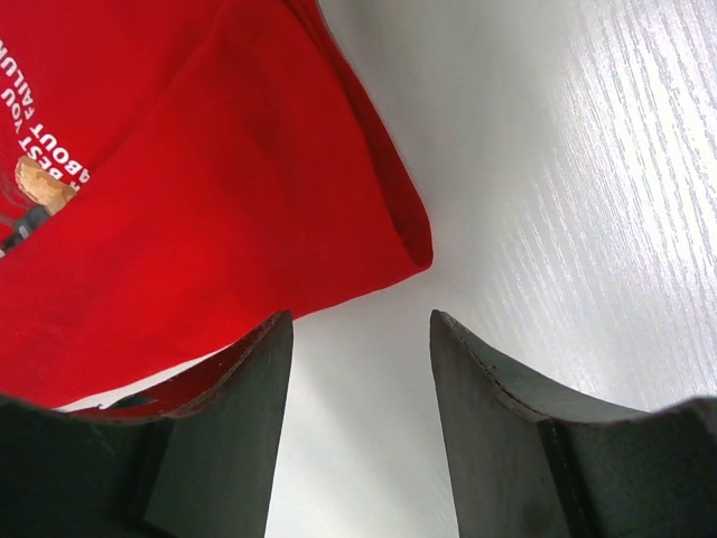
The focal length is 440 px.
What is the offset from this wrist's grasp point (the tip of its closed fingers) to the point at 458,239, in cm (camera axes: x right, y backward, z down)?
(3.7, -1.3, -2.9)

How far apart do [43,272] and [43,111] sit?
98 millimetres

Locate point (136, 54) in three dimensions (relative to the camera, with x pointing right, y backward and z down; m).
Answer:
(-0.092, -0.175, -0.088)

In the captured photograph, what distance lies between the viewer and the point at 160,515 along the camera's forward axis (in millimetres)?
60

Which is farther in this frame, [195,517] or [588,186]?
[588,186]

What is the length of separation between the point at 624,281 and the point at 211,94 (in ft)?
0.55

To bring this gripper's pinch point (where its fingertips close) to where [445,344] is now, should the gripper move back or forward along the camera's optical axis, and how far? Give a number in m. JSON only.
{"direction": "back", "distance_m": 0.031}

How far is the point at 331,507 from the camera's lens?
263 mm

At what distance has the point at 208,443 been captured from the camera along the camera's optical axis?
0.07 metres

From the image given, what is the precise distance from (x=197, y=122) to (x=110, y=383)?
200mm

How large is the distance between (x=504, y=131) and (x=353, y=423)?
0.16m

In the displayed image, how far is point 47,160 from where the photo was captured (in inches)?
8.46

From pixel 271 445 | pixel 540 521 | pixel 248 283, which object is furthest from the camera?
pixel 248 283

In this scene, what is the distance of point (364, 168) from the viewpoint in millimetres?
161

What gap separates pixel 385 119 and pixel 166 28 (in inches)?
3.66

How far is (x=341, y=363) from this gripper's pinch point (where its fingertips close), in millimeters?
66

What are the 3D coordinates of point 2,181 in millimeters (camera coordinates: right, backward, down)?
(-195, -234, -49)

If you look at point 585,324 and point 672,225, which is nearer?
point 672,225

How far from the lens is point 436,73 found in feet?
0.46

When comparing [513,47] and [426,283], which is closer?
[513,47]

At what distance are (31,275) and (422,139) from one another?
24.6 cm

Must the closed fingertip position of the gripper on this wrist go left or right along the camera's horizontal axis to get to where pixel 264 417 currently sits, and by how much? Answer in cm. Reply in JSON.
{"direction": "left", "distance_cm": 2.3}

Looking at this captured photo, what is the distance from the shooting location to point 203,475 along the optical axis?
6.7 centimetres

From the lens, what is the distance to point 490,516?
0.08 meters

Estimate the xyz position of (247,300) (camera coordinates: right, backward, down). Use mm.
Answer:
(-56, -211, 14)

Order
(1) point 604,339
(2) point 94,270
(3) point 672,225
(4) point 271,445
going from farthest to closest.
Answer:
(2) point 94,270, (1) point 604,339, (3) point 672,225, (4) point 271,445

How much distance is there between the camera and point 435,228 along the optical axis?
164mm
